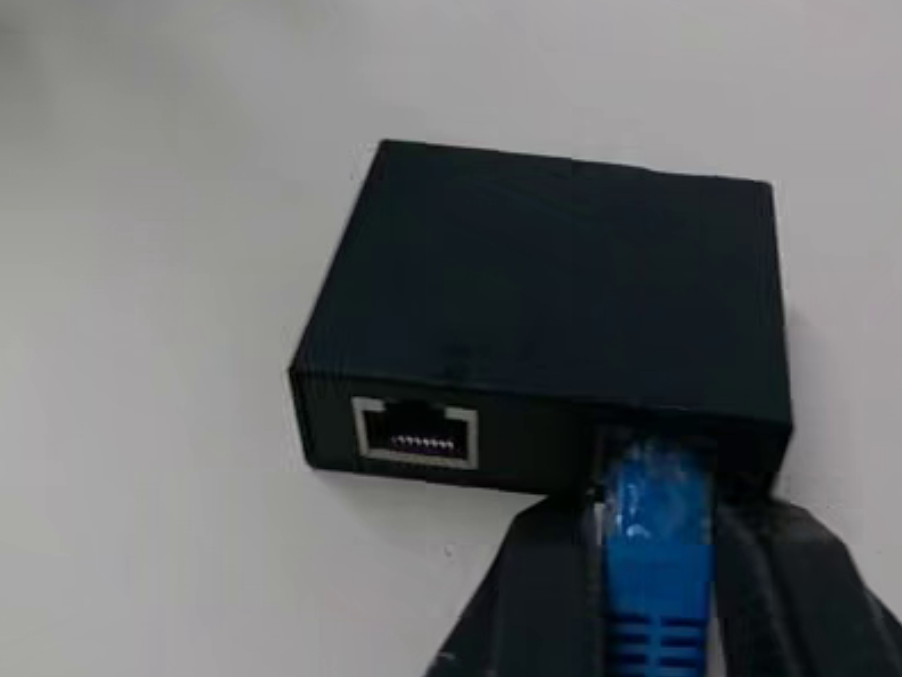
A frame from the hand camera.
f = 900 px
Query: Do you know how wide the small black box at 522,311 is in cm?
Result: 5.5 cm
